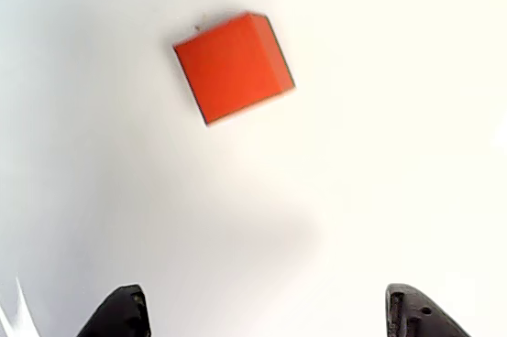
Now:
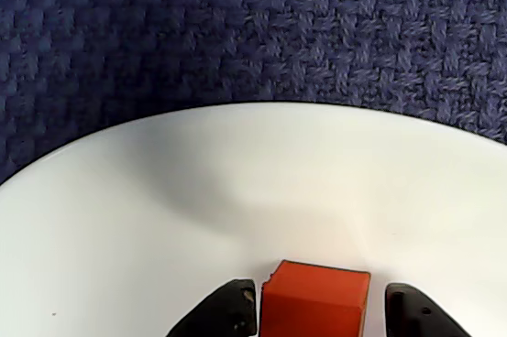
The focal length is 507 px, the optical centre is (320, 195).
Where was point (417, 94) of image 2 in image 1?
out of view
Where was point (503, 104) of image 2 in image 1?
out of view
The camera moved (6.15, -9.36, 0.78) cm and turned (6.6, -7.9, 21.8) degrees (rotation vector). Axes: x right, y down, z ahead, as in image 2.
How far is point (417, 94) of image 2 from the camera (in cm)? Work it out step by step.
In image 1: out of view, so can't triangulate
Depth ≈ 11.5 cm
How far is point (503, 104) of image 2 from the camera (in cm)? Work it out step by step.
In image 1: out of view, so can't triangulate
Depth ≈ 11.2 cm
